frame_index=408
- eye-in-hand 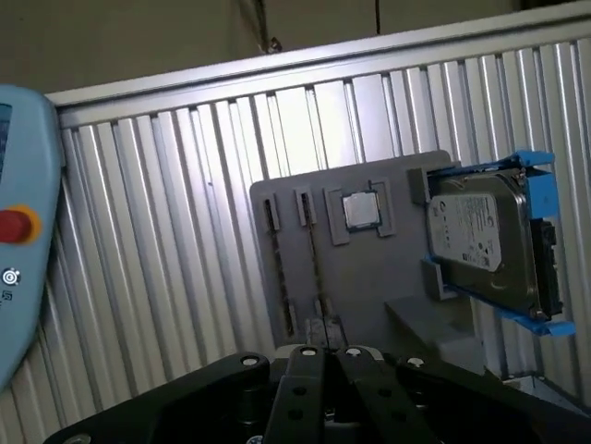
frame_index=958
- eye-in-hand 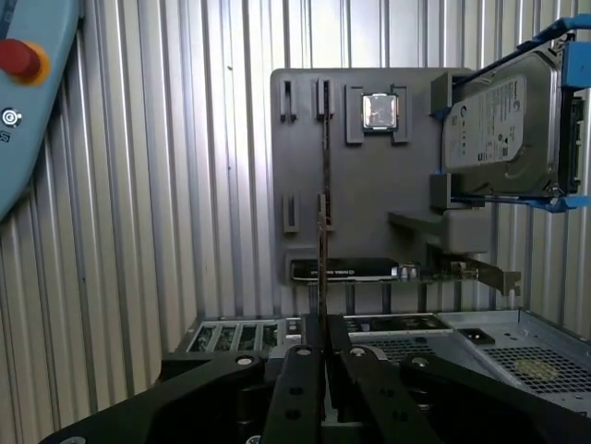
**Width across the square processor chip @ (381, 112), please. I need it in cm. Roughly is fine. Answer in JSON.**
{"value_cm": 3}

